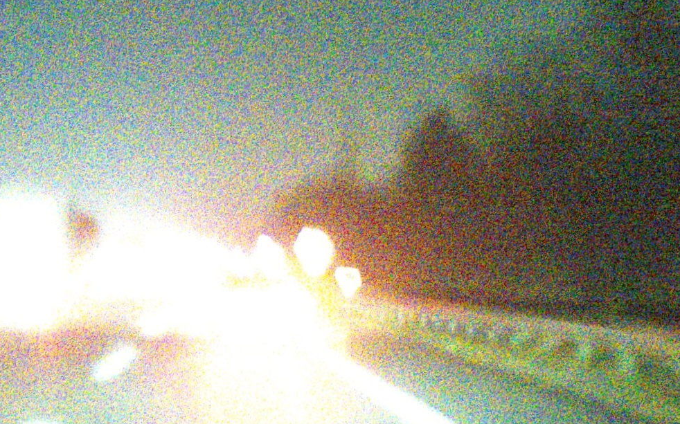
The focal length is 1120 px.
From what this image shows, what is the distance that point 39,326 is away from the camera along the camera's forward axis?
41.7 metres

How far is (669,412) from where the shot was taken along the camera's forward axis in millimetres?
12995

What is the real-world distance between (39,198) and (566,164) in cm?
2064

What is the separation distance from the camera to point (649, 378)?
1569 centimetres

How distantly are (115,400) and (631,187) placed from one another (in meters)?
13.0

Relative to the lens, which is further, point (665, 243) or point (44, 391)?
point (665, 243)

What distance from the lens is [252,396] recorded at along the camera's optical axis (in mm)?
13408

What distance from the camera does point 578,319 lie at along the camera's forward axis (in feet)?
92.8

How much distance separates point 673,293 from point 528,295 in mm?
10030

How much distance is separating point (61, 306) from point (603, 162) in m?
23.1

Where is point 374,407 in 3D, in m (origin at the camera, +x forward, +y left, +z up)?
(13.17, -0.40, -2.19)

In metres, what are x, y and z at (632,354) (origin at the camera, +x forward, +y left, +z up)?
(16.71, -4.27, -2.00)

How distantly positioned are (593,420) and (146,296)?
2161 inches

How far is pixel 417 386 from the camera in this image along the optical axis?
1508cm

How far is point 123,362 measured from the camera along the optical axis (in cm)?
1828

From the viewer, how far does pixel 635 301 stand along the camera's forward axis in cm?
2388

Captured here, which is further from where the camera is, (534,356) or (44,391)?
(534,356)

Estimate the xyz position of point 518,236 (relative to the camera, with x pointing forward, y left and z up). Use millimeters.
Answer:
(31531, -4922, -656)

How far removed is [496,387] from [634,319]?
9.58 meters

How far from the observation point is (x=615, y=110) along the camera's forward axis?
22594 millimetres

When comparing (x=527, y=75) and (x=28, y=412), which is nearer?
(x=28, y=412)

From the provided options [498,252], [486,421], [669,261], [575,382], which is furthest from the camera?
[498,252]

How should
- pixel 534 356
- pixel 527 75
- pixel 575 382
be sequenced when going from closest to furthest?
pixel 575 382 → pixel 534 356 → pixel 527 75
